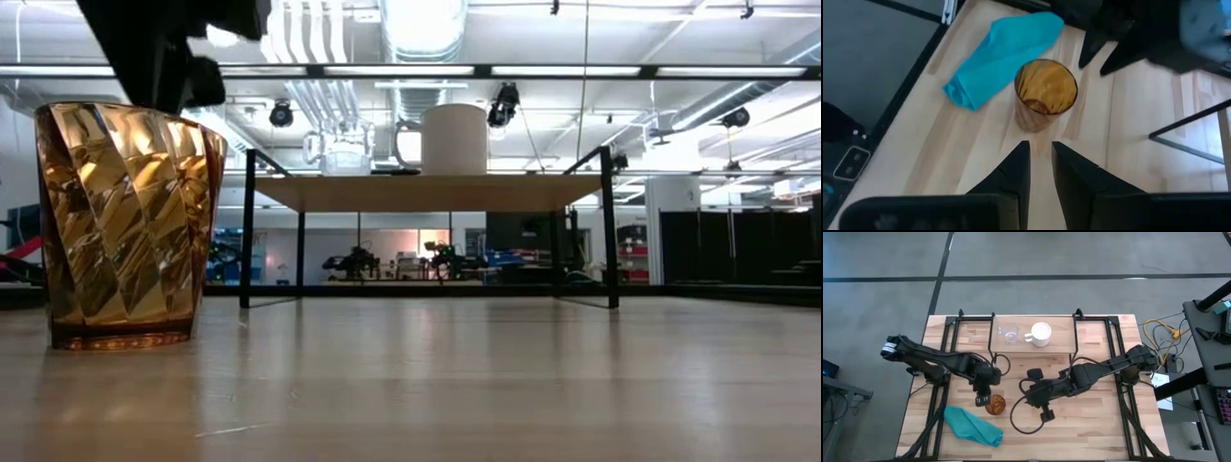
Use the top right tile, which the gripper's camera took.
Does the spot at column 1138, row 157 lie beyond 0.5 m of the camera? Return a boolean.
false
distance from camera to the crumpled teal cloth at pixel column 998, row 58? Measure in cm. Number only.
40.9
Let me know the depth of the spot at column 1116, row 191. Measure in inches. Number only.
2.4
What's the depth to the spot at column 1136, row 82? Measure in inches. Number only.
18.2
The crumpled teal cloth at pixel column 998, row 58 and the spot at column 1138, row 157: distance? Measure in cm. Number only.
32.9
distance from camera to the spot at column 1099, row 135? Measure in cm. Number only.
39.5
